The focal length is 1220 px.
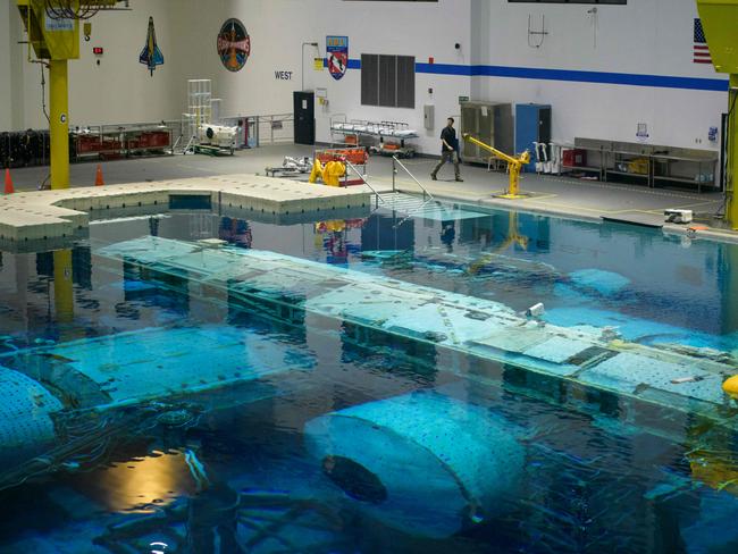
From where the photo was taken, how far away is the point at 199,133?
3516 cm

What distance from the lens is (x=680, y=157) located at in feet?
88.6

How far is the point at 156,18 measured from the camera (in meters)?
38.1

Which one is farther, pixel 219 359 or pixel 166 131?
pixel 166 131

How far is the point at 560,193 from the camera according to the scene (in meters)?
27.2

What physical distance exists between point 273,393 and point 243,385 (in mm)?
487

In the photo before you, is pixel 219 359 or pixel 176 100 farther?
pixel 176 100

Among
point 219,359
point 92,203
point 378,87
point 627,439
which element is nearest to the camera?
point 627,439

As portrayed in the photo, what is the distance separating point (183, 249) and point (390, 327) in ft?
21.2

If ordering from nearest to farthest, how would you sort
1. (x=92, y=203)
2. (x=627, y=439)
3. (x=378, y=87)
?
(x=627, y=439)
(x=92, y=203)
(x=378, y=87)

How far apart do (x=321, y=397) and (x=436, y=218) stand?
11865mm

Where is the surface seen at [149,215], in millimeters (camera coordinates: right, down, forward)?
(-4566, -1286, 25266)

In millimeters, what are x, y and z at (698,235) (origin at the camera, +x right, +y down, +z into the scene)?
(6104, -767, 22500)

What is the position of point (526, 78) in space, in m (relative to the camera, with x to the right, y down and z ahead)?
(3.95, -4.98, 30.55)

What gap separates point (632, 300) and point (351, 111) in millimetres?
18727

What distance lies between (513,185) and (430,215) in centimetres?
252

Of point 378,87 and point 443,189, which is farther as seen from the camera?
point 378,87

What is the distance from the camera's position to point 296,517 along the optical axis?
10.4 meters

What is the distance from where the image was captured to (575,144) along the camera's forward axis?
29547 millimetres

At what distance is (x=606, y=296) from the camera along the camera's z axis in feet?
59.1

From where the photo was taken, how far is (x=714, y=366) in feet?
47.5

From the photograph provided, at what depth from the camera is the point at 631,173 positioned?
28297 mm

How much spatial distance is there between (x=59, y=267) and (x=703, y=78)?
14.4 meters
